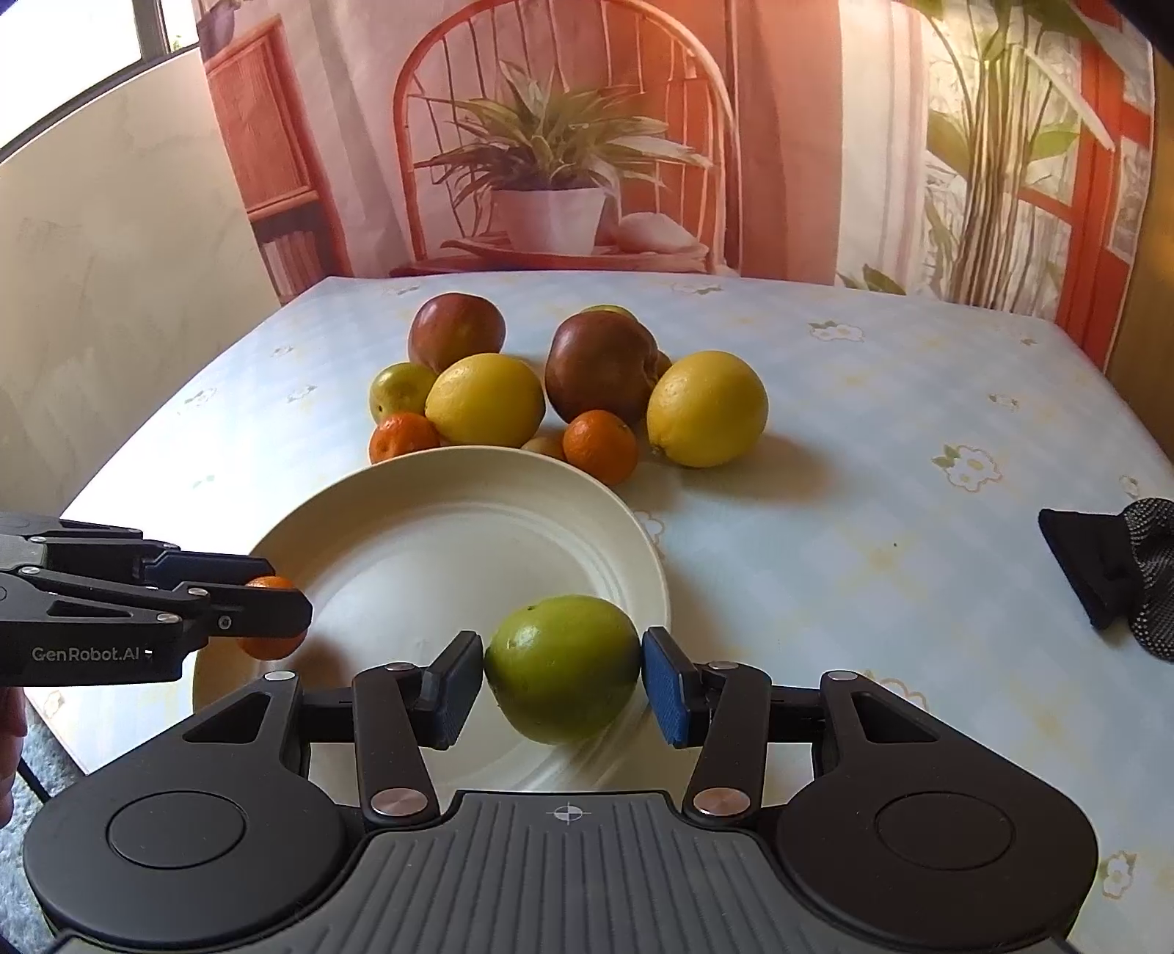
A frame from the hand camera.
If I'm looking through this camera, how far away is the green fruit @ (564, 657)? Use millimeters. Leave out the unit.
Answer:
129
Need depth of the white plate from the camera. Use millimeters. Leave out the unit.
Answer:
253
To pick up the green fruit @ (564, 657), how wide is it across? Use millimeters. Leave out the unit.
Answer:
40
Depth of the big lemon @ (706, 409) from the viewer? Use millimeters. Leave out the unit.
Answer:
242
